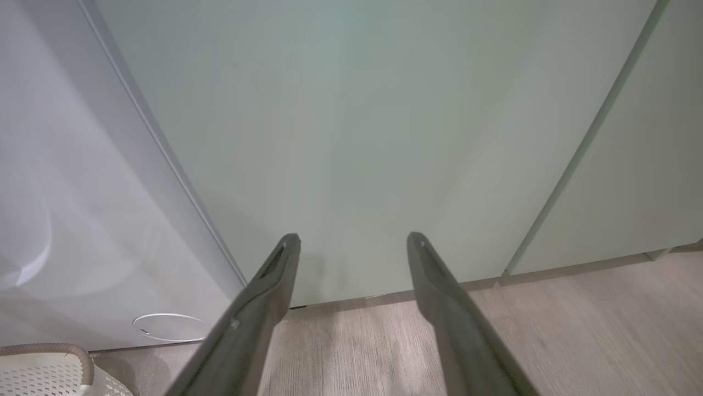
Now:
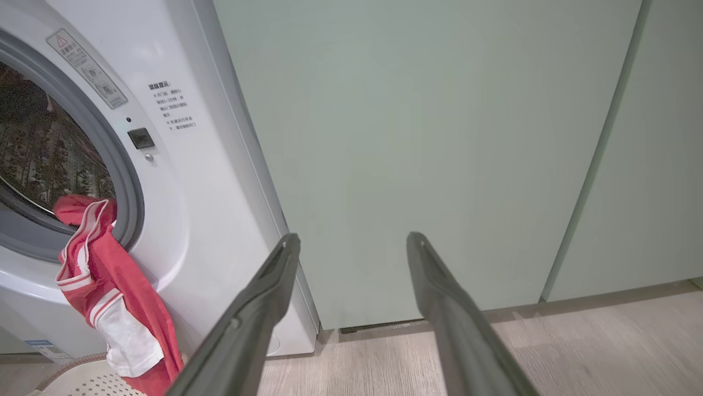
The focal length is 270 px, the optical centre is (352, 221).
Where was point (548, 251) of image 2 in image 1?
[522, 224]
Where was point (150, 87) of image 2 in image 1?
out of view
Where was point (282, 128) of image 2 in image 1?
[158, 33]
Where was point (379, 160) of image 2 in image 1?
[322, 98]
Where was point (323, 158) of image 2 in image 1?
[234, 89]
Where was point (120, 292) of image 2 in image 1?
out of view
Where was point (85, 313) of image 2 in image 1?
out of view
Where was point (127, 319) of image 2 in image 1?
out of view
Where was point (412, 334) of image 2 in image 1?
[367, 307]
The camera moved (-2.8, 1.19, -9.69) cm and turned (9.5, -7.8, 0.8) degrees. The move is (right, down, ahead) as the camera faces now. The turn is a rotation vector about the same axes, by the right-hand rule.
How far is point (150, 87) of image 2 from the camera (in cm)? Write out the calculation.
Match in image 1: out of view, so can't triangulate
Depth by eye: about 26.6 cm
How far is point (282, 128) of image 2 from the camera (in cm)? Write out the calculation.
Match in image 1: (158, 33)
Lens distortion: too large to triangulate
Depth by eye: about 31.1 cm
